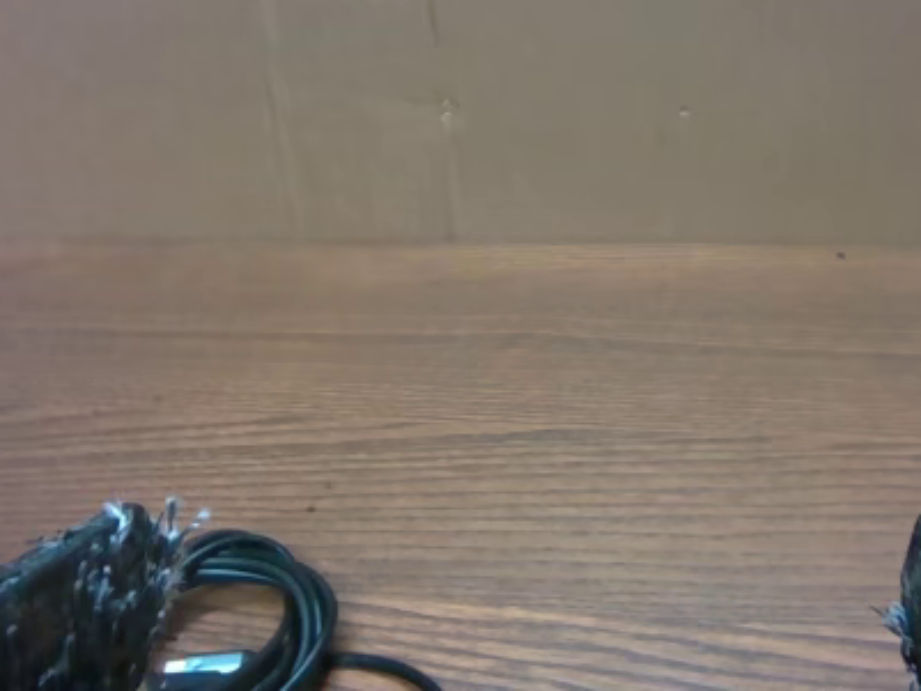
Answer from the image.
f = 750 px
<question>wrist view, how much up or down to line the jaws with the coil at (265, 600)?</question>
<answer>185 mm down</answer>
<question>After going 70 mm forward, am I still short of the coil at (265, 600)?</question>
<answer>yes</answer>
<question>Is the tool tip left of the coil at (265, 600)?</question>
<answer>no</answer>
